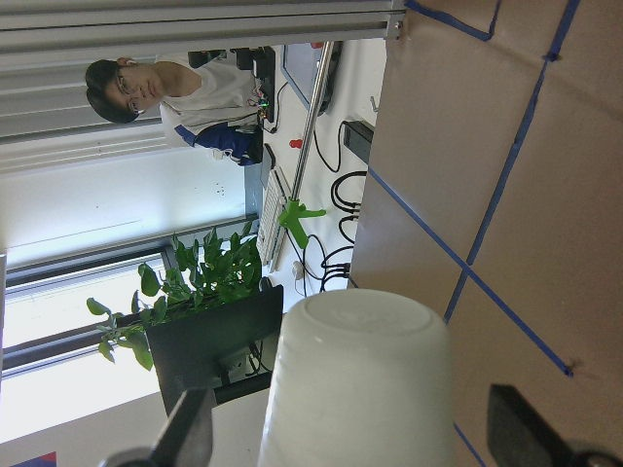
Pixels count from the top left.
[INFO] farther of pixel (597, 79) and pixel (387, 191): Pixel (387, 191)
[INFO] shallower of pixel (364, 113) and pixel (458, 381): Pixel (458, 381)
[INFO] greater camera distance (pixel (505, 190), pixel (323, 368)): Pixel (505, 190)
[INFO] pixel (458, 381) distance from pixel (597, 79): 42.1 centimeters
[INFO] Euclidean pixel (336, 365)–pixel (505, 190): 38.9 centimeters
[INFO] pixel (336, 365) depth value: 14.1 centimeters
